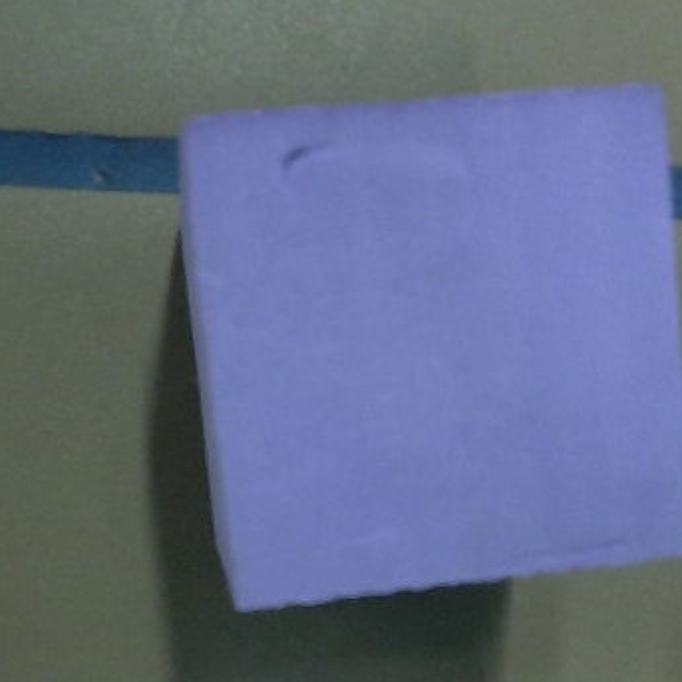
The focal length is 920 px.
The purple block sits 11.3 centimetres from the camera.
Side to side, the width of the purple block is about 6.0 centimetres.
